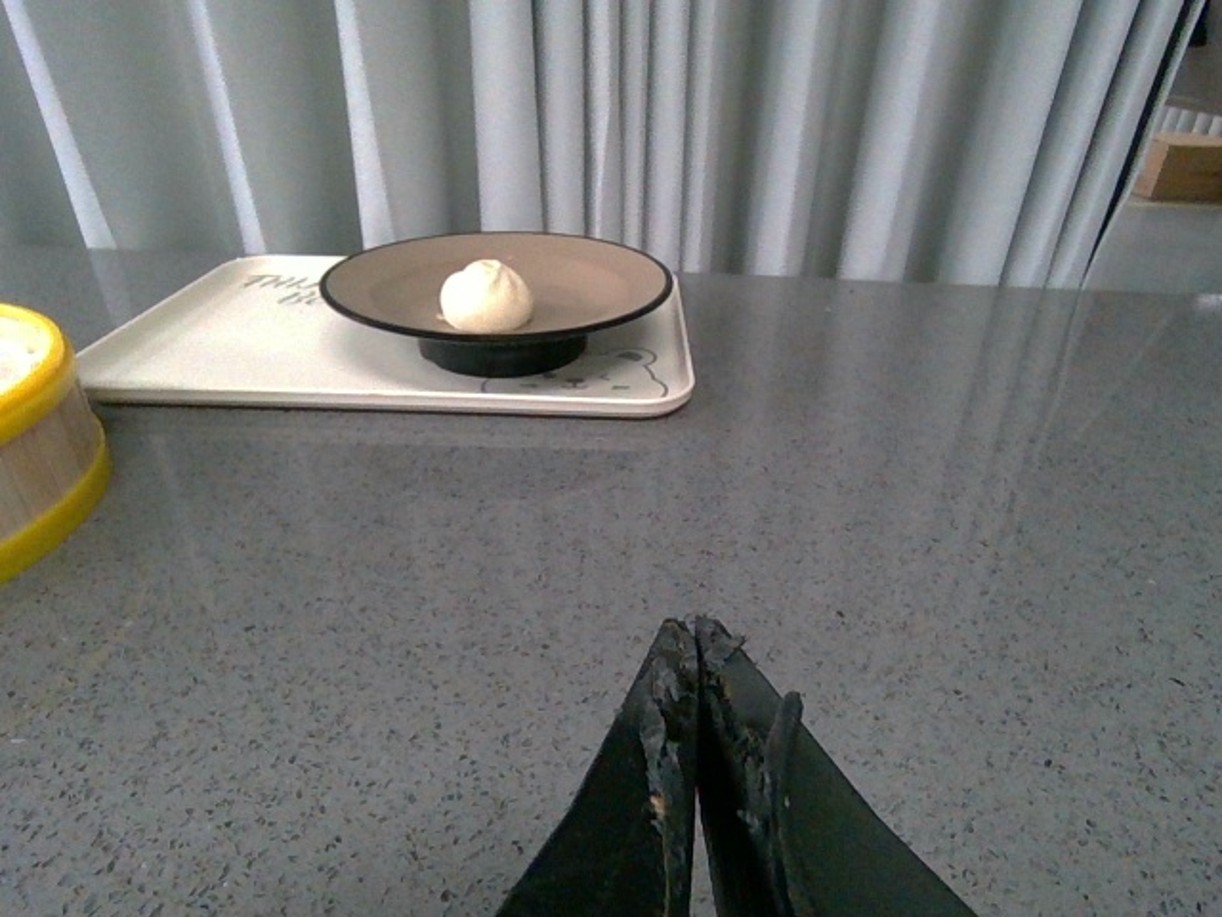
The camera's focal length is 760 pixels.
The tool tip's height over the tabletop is 0.13 m.
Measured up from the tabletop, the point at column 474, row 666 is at 0.00 m.
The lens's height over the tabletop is 0.20 m.
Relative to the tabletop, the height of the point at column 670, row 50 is 0.18 m.
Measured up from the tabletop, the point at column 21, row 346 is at 0.06 m.
